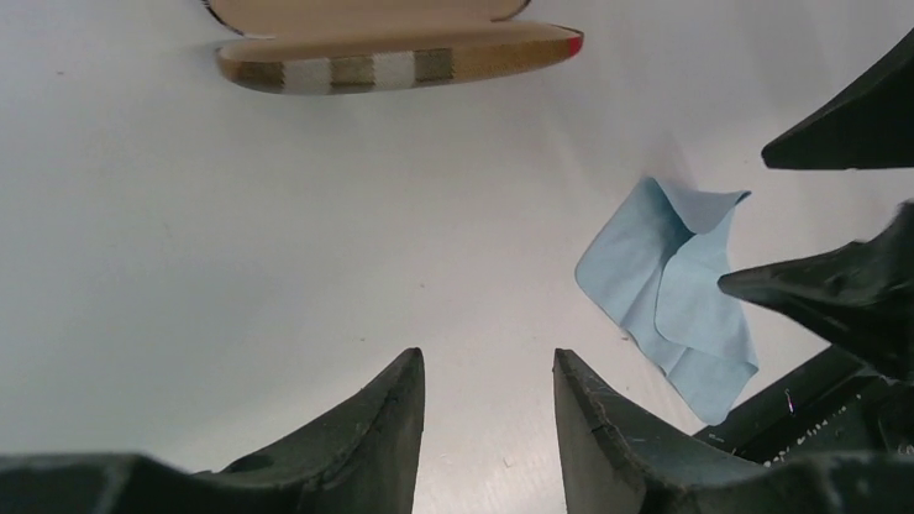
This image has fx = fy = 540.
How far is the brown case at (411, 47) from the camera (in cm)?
22.8
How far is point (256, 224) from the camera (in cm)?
22.5
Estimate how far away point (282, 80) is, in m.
0.187
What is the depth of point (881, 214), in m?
0.405
